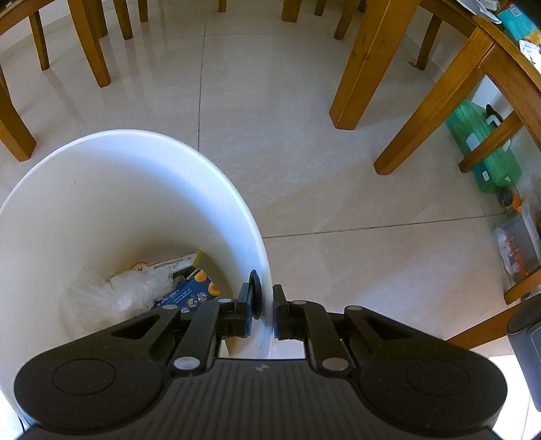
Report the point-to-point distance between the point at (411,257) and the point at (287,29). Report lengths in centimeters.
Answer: 94.5
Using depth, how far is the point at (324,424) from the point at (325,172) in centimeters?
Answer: 51.1
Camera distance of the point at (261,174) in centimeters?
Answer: 48.9
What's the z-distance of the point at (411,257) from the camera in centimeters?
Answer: 45.8
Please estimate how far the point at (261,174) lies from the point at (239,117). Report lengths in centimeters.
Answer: 17.1
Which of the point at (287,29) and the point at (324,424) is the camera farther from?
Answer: point at (287,29)
